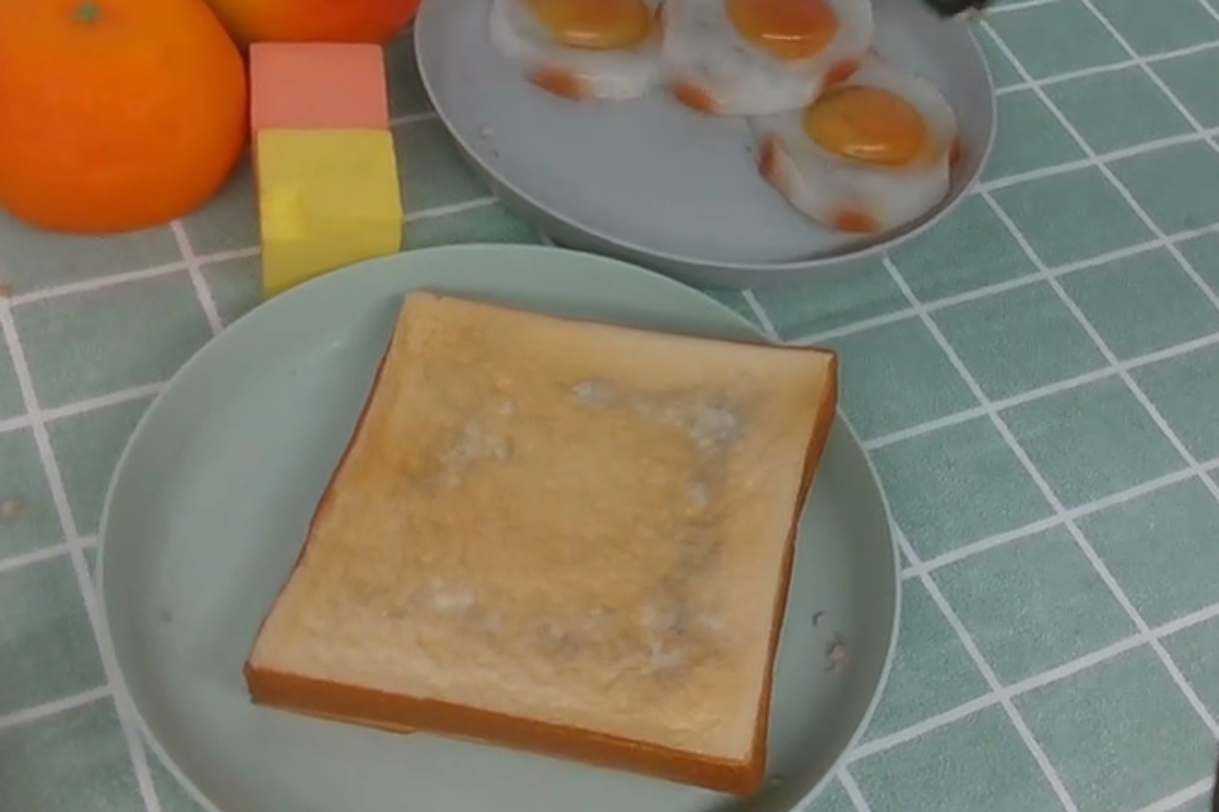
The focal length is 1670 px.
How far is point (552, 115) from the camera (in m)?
0.520
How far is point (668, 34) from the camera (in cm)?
54.1
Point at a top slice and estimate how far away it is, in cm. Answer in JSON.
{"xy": [535, 590], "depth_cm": 36.5}
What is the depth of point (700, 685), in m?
0.358
